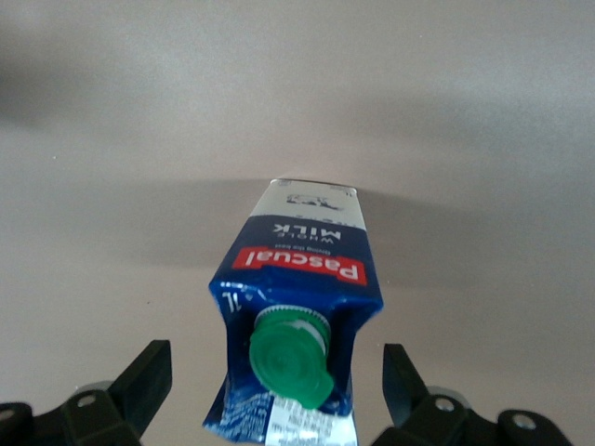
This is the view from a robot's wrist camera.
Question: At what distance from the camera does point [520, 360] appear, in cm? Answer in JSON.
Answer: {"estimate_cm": 36.6}

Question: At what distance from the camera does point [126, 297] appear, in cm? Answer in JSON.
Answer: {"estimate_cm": 36.7}

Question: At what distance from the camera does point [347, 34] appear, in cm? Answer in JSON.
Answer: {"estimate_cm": 27.4}

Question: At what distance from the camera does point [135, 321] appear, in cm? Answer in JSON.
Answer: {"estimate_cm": 37.7}

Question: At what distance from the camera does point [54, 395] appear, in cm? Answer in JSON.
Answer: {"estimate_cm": 42.0}

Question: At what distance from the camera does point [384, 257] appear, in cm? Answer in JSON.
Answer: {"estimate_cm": 33.5}

